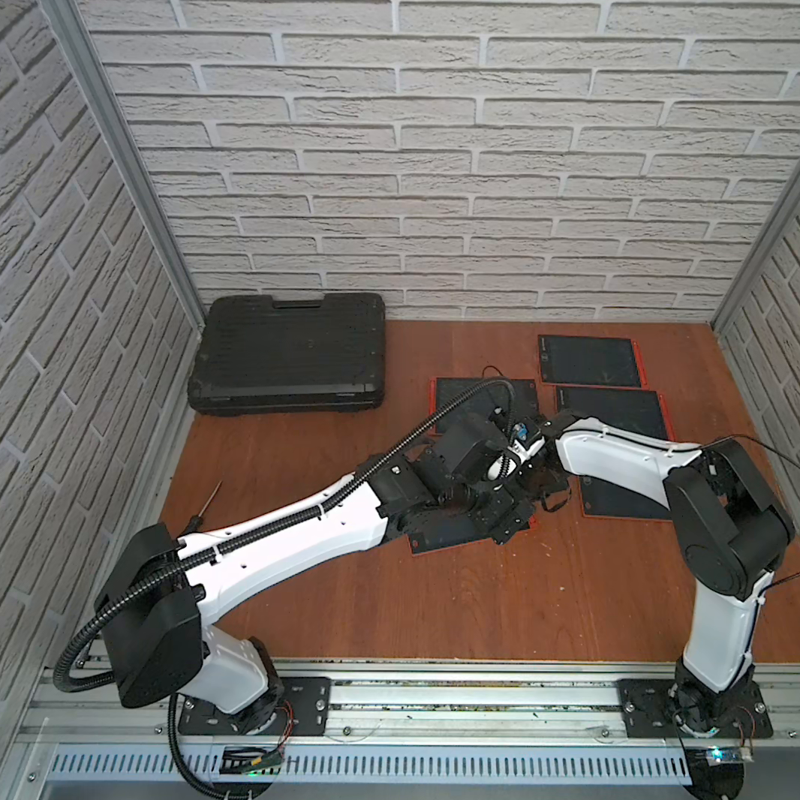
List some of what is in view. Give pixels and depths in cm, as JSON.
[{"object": "red tablet", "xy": [491, 415], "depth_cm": 82.1}, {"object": "red tablet", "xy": [591, 360], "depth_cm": 116.1}, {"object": "black plastic tool case", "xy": [254, 353], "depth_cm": 106.9}]
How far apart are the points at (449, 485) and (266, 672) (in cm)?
33.1
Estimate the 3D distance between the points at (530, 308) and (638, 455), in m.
0.70
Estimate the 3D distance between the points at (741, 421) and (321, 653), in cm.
87.2
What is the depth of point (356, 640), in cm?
81.5
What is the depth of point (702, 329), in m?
1.24
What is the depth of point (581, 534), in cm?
92.6
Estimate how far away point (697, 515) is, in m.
0.50
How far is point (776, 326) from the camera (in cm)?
107.7
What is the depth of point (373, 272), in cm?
117.1
